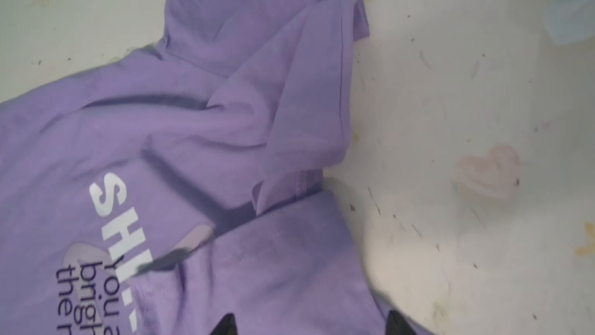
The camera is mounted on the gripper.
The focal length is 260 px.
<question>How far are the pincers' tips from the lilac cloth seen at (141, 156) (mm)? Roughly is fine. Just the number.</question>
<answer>187</answer>
